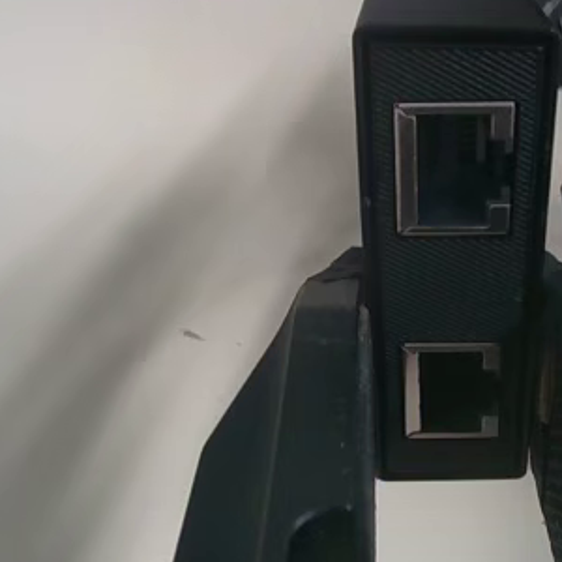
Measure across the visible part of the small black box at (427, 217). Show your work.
Physical span ≈ 2.0 cm
Endpoints: (362, 217), (546, 217)
Span in the image = 546 - 362 = 184 px
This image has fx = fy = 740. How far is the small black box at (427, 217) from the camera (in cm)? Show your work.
Depth = focal length * physical span / span in the image = 740 * 2.0 / 184 = 8.0 cm
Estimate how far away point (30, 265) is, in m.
0.212
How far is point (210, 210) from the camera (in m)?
0.272
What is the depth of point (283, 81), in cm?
36.1
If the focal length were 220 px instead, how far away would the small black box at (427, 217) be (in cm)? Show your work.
Depth = focal length * physical span / span in the image = 220 * 2.0 / 184 = 2.4 cm
